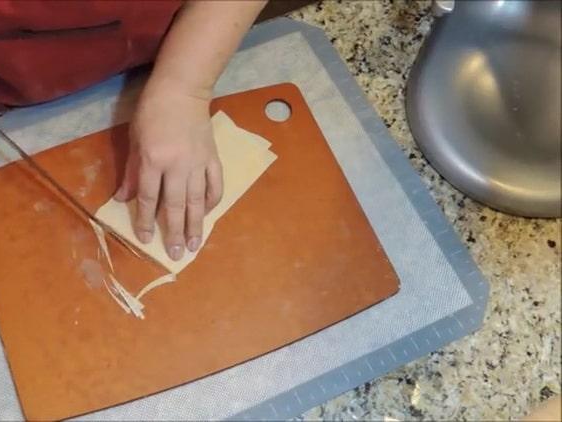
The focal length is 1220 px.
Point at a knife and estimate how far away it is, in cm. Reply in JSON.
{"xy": [56, 184], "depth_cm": 119.7}
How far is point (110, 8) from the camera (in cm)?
109.5
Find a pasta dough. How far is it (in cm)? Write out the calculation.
Pixel: (236, 181)
Edge pixels: (132, 243), (264, 139)
Apparent size = sqrt((264 - 132)^2 + (243 - 139)^2) = 168 px
True size ≈ 16.7 cm
Distance = focal length * true size / apparent size = 1220 * 16.7 / 168 = 121.3 cm
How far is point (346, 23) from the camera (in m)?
1.295
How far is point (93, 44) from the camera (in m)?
1.149
